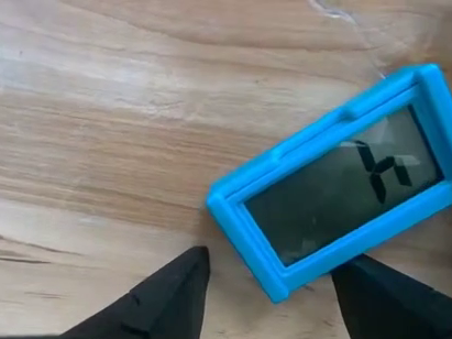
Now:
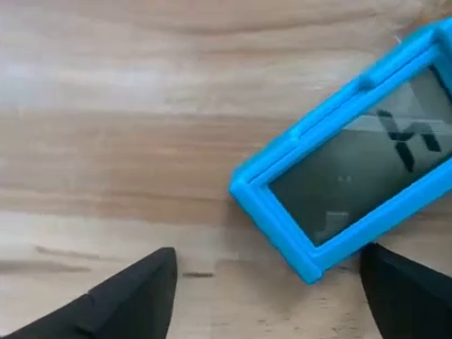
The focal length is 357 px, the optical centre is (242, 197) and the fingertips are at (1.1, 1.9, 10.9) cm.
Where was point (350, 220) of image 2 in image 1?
[321, 244]
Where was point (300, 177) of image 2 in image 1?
[277, 197]
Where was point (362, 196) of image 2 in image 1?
[334, 221]
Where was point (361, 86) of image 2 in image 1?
[343, 117]
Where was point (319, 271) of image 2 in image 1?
[286, 291]
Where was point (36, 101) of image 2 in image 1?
[17, 85]
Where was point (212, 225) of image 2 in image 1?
[183, 232]
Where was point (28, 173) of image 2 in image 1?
out of view
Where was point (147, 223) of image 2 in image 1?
[116, 223]
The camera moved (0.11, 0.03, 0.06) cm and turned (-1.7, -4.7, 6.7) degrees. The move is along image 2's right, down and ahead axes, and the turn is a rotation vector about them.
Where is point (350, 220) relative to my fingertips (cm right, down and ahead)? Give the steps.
Same point in image 1: (321, 244)
Lens distortion: small
Without the rotation = (321, 244) rotated by (1.7, 4.7, -6.7) degrees = (356, 223)
Shift in x = 356 - 350 = 6 px, too small to triangulate
Depth ≈ 9.2 cm
Right of the camera = (x - centre x) · depth / focal length = (350 - 242) · 9.2 / 357 = 2.8 cm
Down from the camera = (y - centre y) · depth / focal length = (220 - 197) · 9.2 / 357 = 0.6 cm
From the fingertips = (right, down, depth) - fingertips = (2.8, 0.6, 9.2) - (1.1, 1.9, 10.9) = (1.7, -1.3, -1.7) cm
Would closing now pinch that exact spot? maybe
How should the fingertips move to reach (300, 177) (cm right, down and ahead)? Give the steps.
Same point in image 1: (277, 197)
Lens distortion: small
Without the rotation = (277, 197) rotated by (1.7, 4.7, -6.7) degrees = (306, 181)
Shift in x = 306 - 300 = 6 px, too small to triangulate
Depth ≈ 8.9 cm
Right of the camera = (x - centre x) · depth / focal length = (300 - 242) · 8.9 / 357 = 1.4 cm
Down from the camera = (y - centre y) · depth / focal length = (177 - 197) · 8.9 / 357 = -0.5 cm
From the fingertips = (right, down, depth) - fingertips = (1.4, -0.5, 8.9) - (1.1, 1.9, 10.9) = (0.3, -2.4, -2.0) cm
Would closing now pinch that exact spot? no
